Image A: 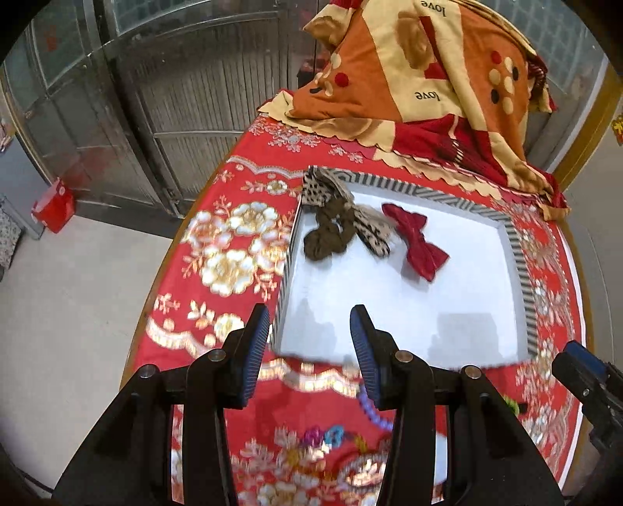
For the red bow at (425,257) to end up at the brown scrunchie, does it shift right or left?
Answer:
left
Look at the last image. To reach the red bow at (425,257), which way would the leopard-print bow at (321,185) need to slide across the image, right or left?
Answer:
right
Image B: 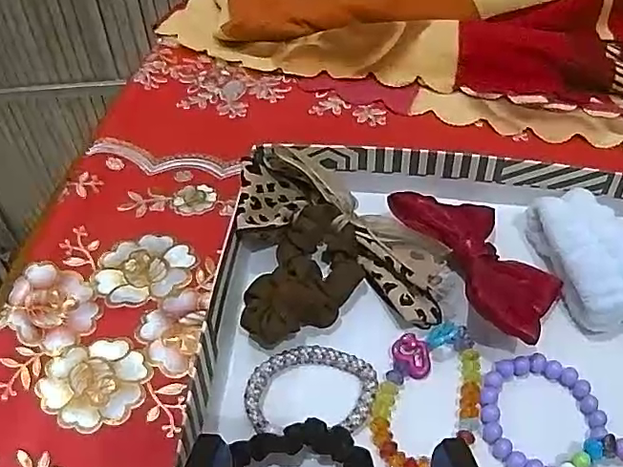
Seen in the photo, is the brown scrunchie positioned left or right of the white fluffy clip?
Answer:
left
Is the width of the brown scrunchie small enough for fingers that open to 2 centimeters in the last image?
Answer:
nope
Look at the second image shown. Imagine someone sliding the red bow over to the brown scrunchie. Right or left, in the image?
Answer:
left
